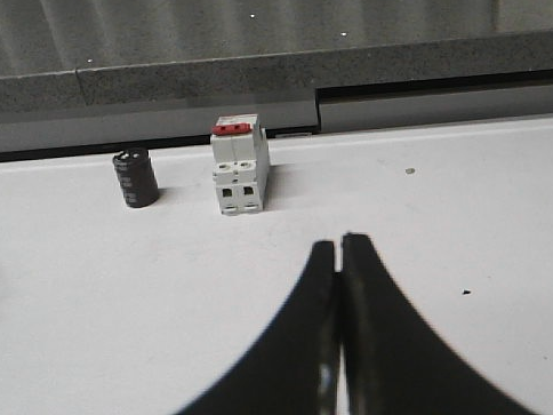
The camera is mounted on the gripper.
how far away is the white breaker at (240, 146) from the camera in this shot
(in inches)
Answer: ~18.3 in.
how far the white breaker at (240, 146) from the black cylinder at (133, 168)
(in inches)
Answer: ~3.9 in.
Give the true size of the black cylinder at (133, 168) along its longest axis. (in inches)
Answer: ~2.0 in.
